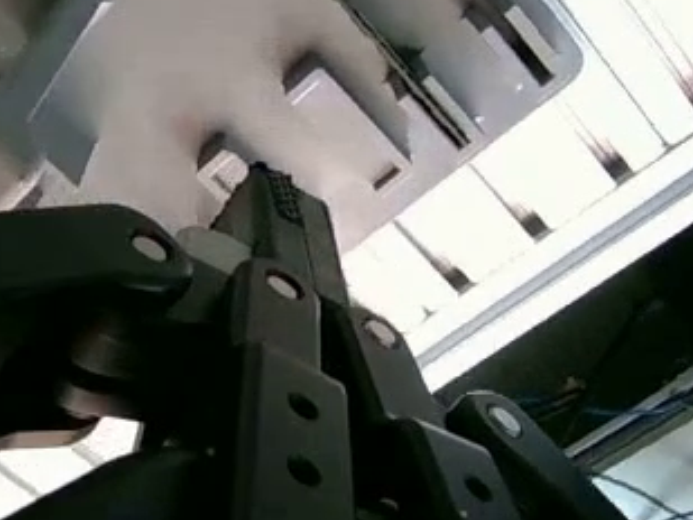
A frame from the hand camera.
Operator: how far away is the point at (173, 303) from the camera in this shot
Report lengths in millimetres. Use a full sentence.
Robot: The distance from the camera to the point at (173, 303) is 114 mm.
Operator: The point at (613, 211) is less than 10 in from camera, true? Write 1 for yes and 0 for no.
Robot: 0
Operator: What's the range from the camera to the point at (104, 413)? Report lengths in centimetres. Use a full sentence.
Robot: The point at (104, 413) has a depth from the camera of 11.1 cm.
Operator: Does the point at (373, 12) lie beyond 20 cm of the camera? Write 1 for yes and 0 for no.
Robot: 1
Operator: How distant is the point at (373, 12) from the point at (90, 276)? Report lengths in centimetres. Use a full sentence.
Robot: The estimated distance from the point at (373, 12) to the point at (90, 276) is 25.1 cm.
